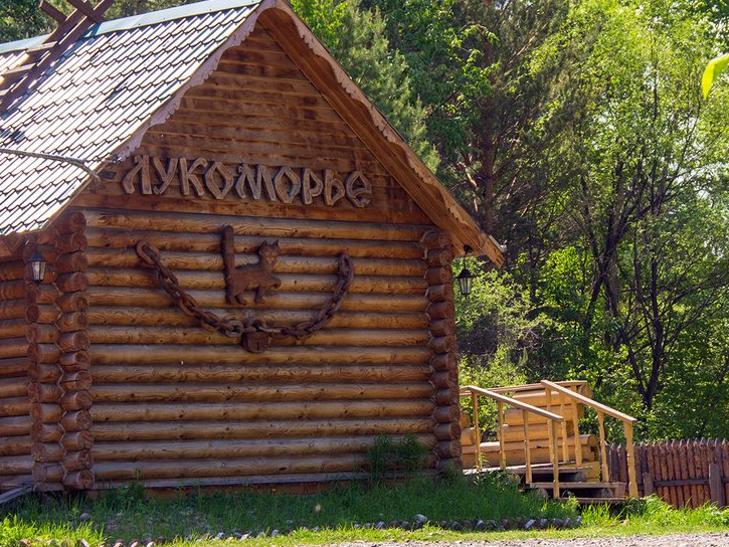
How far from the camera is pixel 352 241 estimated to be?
20.0 metres

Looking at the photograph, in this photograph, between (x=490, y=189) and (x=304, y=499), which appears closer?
(x=304, y=499)

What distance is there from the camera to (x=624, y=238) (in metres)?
46.7

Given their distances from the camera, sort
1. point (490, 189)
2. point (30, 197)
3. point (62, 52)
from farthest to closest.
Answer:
point (490, 189)
point (62, 52)
point (30, 197)

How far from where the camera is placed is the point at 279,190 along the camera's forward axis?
1920 cm

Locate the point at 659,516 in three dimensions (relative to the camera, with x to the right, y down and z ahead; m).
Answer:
(3.86, 3.18, 20.13)

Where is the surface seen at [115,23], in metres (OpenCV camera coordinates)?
(-3.43, -3.43, 21.05)

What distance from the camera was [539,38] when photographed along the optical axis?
143ft

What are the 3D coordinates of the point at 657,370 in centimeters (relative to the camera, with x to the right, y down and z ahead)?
(862, 286, 4538)

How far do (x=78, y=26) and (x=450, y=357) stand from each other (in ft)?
22.9

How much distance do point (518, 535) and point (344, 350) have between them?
14.7 ft

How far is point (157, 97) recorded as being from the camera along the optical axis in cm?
1781

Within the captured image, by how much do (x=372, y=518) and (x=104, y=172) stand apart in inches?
196

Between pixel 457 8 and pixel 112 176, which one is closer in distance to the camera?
pixel 112 176

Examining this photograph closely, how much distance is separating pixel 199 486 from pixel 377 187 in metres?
4.78

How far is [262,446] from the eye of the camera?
18.8 meters

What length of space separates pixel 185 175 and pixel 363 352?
3.49 meters

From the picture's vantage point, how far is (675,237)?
46281mm

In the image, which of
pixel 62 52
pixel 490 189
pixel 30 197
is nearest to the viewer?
pixel 30 197

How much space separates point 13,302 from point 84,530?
3.69 meters

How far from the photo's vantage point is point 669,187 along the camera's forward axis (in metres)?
46.2

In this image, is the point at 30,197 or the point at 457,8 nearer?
the point at 30,197

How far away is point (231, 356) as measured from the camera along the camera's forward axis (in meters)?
18.7
